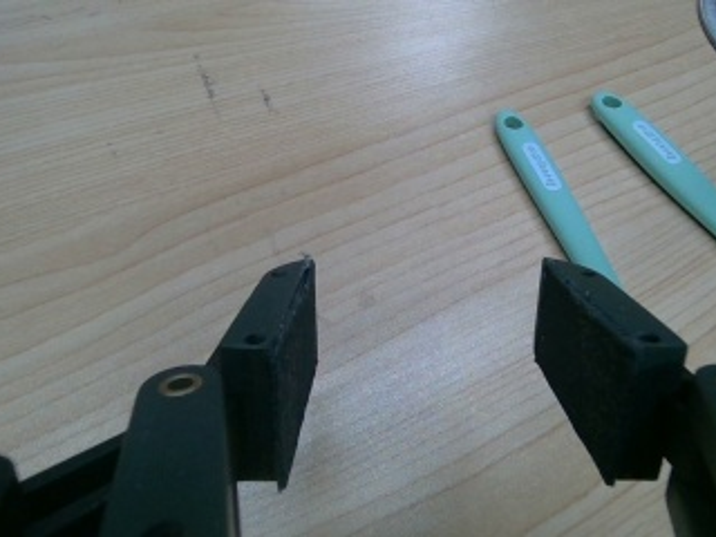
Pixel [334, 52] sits 9 inches from the camera.
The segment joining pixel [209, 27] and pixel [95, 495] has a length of 9 inches.
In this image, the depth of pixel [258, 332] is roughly 3 inches.
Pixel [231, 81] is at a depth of 8 inches.
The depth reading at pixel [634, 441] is 3 inches.
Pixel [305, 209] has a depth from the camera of 7 inches.
